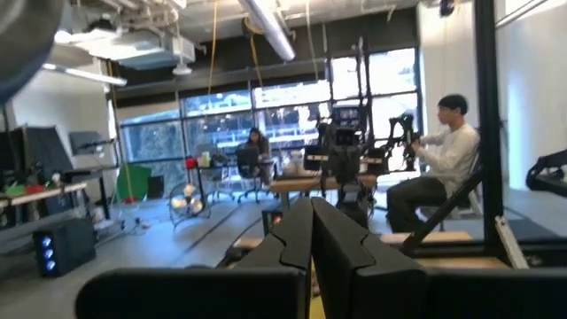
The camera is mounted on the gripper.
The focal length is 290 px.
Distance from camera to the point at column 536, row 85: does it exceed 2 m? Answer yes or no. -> Yes
